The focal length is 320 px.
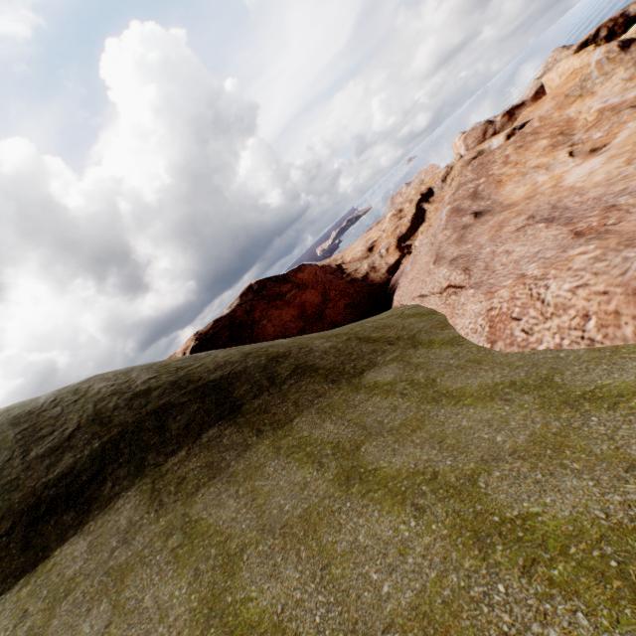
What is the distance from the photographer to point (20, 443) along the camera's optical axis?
11.8m

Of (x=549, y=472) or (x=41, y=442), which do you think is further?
(x=41, y=442)

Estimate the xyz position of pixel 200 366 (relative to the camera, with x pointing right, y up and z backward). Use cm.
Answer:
(-548, -224, -1480)

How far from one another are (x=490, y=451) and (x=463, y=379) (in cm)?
322

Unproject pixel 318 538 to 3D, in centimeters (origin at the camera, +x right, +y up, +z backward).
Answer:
(1, -382, -552)

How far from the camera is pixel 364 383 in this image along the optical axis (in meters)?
10.9

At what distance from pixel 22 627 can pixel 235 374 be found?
830 cm

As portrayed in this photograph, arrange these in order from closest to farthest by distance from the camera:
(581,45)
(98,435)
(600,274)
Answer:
(600,274), (98,435), (581,45)

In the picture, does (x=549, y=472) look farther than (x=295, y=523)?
No

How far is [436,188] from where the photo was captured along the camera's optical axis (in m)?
45.5

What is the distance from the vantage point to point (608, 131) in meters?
18.4

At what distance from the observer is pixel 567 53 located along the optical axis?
54.0 meters

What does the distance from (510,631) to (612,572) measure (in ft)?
3.68

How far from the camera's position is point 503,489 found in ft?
15.1

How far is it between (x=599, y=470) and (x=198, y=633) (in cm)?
620

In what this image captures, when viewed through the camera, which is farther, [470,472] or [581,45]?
[581,45]

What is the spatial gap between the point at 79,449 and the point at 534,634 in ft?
42.9

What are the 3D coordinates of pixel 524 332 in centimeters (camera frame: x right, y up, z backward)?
(566, -40, -873)

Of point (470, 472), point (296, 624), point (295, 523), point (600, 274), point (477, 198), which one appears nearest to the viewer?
point (296, 624)

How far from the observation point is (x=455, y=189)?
27906 millimetres

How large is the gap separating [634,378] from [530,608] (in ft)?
14.5

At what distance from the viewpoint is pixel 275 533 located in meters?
6.09

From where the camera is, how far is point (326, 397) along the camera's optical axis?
425 inches
